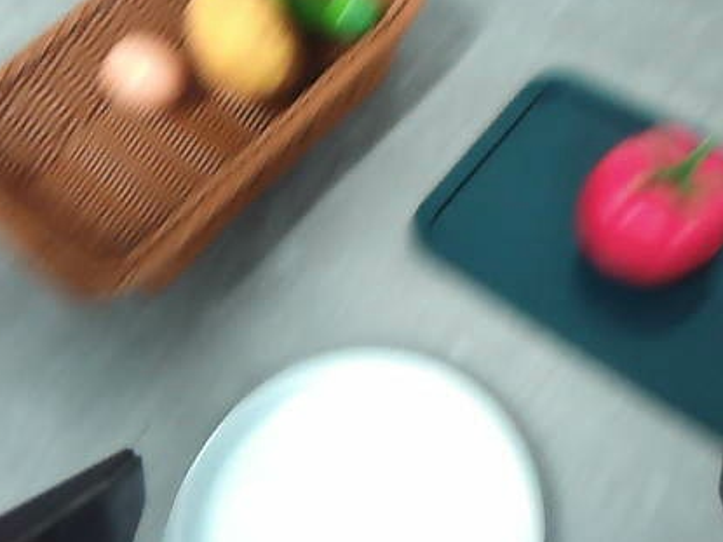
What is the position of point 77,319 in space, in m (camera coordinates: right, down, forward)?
(-0.174, 0.030, 0.504)

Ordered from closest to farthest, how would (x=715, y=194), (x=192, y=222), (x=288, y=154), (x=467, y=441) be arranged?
(x=715, y=194)
(x=467, y=441)
(x=192, y=222)
(x=288, y=154)

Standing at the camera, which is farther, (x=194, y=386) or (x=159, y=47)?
(x=159, y=47)

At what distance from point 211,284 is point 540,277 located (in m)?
0.202

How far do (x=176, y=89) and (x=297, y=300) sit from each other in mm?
172

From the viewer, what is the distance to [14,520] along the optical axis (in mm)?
101

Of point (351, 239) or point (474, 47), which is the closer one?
point (351, 239)

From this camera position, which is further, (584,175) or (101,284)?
(584,175)

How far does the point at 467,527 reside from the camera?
0.393 metres

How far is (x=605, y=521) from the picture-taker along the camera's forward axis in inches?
15.03

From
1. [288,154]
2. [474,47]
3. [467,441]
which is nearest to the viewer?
[467,441]

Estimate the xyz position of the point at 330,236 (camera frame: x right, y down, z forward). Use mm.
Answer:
(-19, -22, 494)

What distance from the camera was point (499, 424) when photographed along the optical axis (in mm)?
403

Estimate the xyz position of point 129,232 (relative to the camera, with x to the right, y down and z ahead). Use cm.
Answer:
(-14.7, -2.4, 51.7)

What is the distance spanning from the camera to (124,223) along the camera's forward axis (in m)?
0.520

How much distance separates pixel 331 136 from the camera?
529 millimetres

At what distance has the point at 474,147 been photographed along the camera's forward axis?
49.5 cm

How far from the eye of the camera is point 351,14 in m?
0.477

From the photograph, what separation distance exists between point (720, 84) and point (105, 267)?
1.299 feet

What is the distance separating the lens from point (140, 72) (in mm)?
524

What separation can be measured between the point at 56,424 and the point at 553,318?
0.960 feet

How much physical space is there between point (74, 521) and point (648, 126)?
0.446 m

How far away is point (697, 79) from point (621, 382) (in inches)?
8.39
